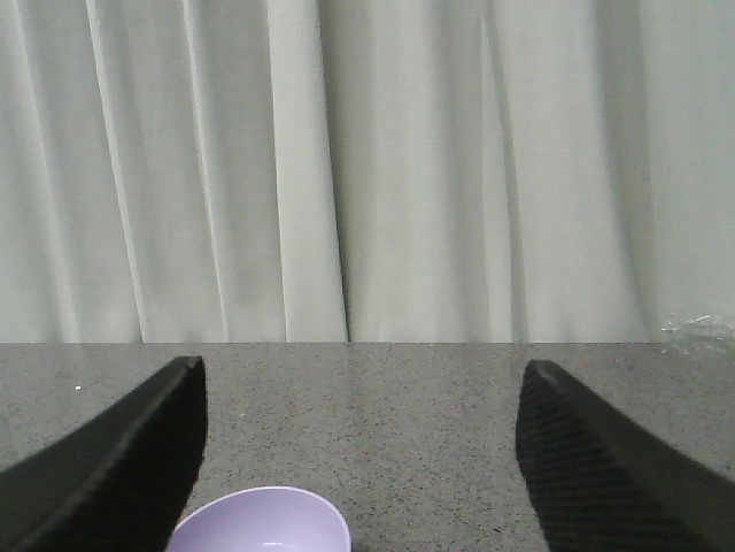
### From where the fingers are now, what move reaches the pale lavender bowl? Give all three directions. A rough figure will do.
Left 77 mm, down 275 mm, forward 242 mm.

